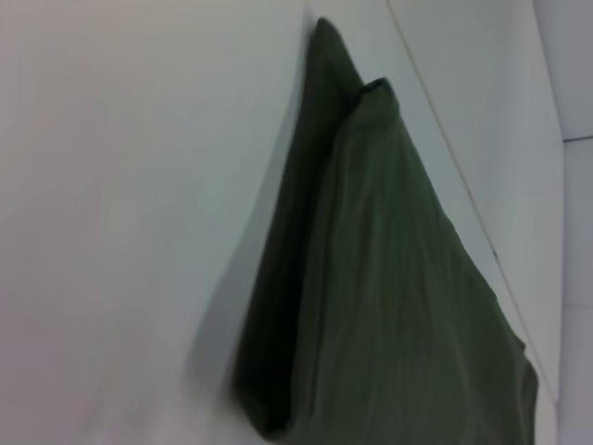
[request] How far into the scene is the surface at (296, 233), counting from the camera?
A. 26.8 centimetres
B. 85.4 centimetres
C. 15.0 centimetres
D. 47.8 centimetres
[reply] A. 26.8 centimetres
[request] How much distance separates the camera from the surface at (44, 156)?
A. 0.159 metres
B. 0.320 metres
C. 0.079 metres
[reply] A. 0.159 metres
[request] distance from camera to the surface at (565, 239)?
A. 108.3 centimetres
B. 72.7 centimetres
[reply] A. 108.3 centimetres
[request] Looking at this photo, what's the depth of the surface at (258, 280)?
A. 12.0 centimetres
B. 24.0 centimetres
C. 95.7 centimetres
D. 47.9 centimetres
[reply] B. 24.0 centimetres
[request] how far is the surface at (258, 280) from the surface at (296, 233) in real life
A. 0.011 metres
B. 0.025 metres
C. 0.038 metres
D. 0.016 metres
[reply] C. 0.038 metres
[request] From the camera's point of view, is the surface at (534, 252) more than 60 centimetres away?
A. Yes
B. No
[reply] A. Yes
